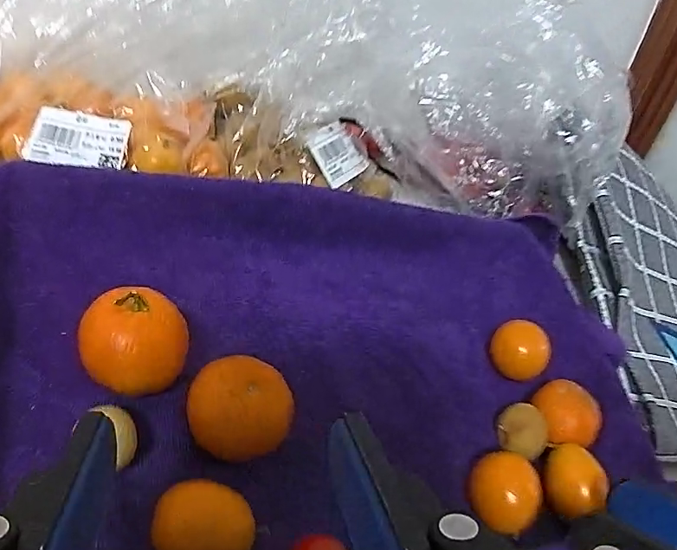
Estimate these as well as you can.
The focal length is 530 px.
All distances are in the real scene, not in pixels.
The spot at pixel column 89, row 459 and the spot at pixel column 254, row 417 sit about 4 in from each other.
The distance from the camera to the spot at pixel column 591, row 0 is 19 in.
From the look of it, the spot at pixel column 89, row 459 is 3 in from the camera.
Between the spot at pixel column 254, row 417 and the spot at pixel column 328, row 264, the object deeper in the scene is the spot at pixel column 328, row 264.
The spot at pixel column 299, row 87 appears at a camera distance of 13 in.
